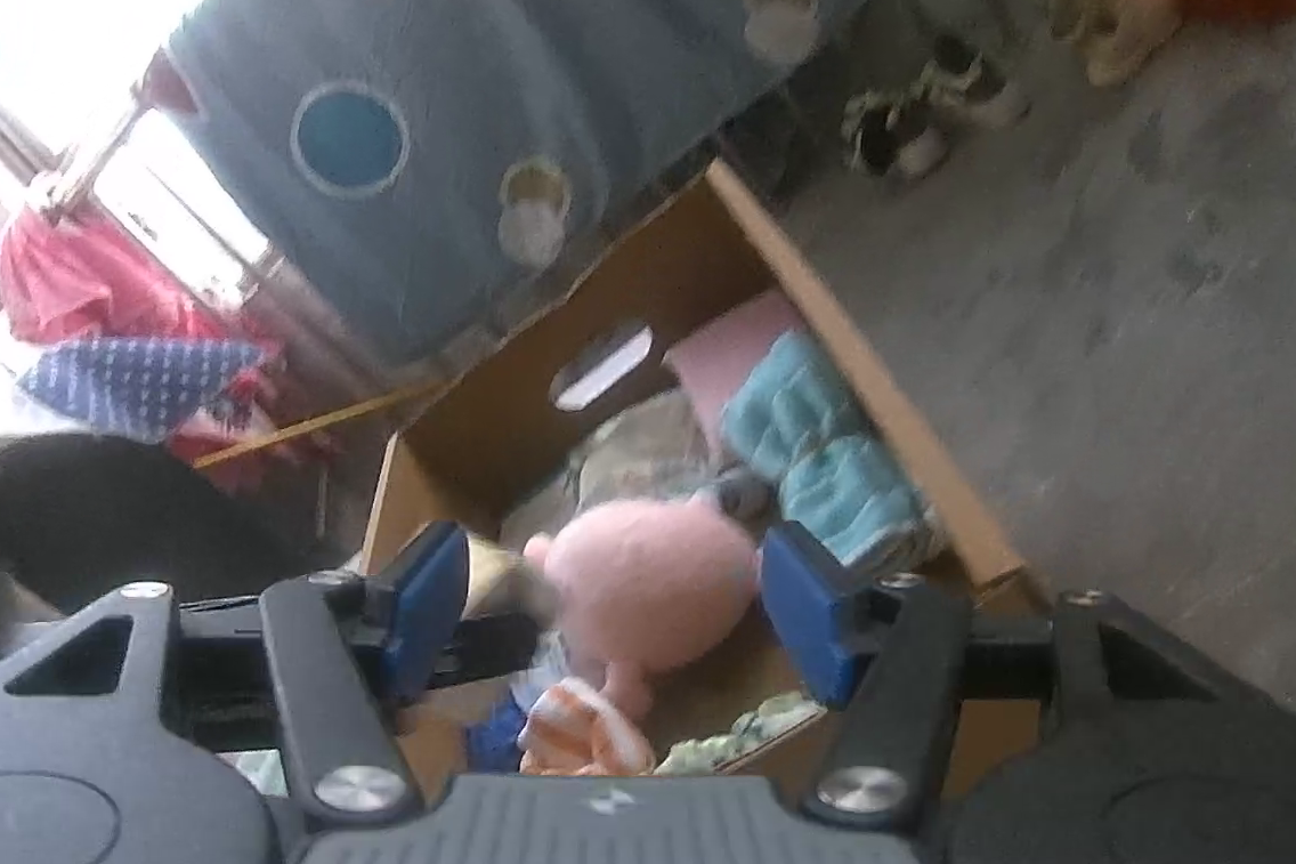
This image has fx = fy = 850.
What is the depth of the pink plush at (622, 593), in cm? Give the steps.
True size ~ 10.3 cm
Edge pixels: (567, 648), (715, 504)
Size in the image = sqrt((715 - 567)**2 + (648 - 504)**2) = 206 px
Distance = focal length * true size / size in the image = 850 * 10.3 / 206 = 42.5 cm
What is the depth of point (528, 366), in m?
0.581
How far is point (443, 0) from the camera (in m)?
1.296
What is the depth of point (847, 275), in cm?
136.7
